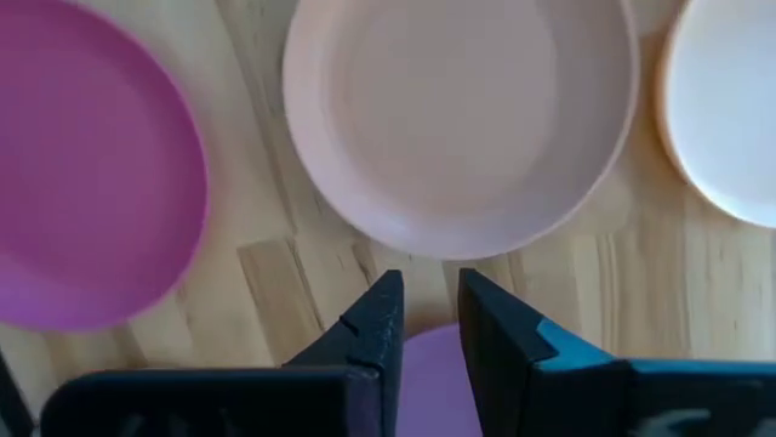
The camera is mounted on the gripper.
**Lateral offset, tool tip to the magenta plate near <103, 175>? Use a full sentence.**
To line the gripper up with the magenta plate near <103, 175>, it needs to move 0.197 metres left.

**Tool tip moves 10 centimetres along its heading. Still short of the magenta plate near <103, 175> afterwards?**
Yes.

